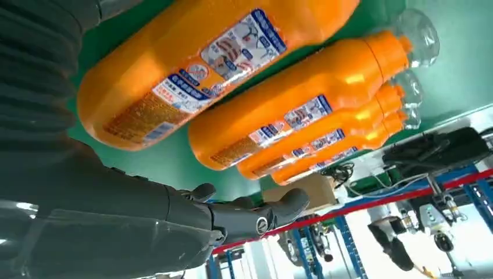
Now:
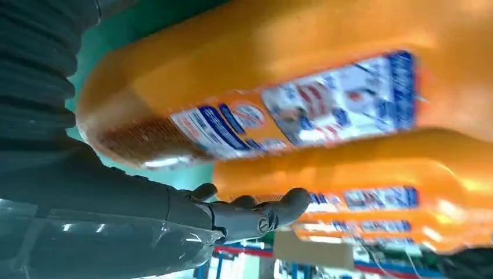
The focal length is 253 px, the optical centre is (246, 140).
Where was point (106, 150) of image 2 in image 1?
[111, 137]
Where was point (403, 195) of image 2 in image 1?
[318, 103]
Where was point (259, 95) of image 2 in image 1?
[199, 55]
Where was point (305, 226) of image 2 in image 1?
[277, 168]
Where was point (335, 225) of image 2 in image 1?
[296, 154]
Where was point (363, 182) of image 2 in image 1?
[292, 103]
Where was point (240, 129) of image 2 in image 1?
[196, 83]
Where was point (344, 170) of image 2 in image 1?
[277, 101]
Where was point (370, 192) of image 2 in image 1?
[299, 108]
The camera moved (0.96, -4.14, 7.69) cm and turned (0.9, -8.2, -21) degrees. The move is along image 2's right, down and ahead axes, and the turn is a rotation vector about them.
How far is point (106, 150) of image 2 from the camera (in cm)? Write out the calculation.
Match in image 1: (111, 137)
Lens distortion: small
Corrected for the turn = (111, 137) rotated by (-0.9, 8.2, 21) degrees = (162, 102)
Parallax in x = 162 - 106 = 56 px
Pixels from centre = 162 - 246 = -84 px
Depth = (focal length · move right - pixels from centre · move ahead) / parallax = (253 · 0.96 - (-84) · 7.69) / 56 = (242.88 - (-645.96)) / 56 = 888.84 / 56 = 15.9 cm
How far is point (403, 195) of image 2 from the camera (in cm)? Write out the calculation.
Match in image 1: (318, 103)
Lens distortion: small
Corrected for the turn = (318, 103) rotated by (-0.9, 8.2, 21) degrees = (367, 142)
Parallax in y = 142 - 195 = -53 px
Pixels from centre = 142 - 140 = 2 px
Depth = (focal length · move down - pixels from centre · move ahead) / parallax = (253 · (-4.14) - 2 · 7.69) / (-53) = (-1047.42 - 15.38) / (-53) = -1062.8 / (-53) = 20.1 cm
